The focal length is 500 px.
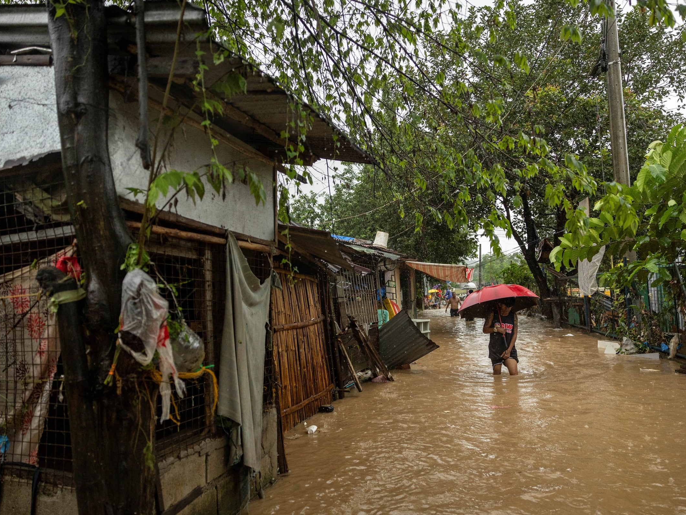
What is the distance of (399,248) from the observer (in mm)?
25311

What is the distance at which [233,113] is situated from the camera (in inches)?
178

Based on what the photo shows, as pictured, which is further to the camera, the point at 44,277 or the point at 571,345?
the point at 571,345

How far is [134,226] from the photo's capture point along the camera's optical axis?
344cm

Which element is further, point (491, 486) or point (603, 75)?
point (603, 75)

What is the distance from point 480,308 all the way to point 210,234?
7055 millimetres

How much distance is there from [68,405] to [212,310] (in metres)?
1.86

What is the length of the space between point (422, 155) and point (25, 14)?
3.66 metres

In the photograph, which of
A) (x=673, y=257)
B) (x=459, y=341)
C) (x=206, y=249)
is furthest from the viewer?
(x=459, y=341)

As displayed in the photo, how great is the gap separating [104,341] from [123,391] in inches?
11.8

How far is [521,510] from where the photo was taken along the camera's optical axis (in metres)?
4.16

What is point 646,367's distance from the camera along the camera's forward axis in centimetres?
1019

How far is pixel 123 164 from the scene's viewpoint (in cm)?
357

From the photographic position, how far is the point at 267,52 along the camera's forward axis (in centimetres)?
514

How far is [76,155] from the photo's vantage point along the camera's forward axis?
280 cm

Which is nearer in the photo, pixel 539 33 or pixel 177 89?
pixel 177 89

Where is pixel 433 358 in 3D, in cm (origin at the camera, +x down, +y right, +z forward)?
(280, 251, 1384)

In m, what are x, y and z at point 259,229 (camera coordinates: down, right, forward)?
(-0.31, -0.94, 5.52)

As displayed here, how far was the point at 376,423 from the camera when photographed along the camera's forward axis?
7.17m

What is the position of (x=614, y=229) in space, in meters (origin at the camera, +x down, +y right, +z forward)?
(-0.45, 4.40, 8.06)

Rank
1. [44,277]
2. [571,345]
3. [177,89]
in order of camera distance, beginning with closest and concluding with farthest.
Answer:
[44,277] → [177,89] → [571,345]

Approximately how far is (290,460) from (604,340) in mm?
12941

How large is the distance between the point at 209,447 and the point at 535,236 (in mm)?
19987
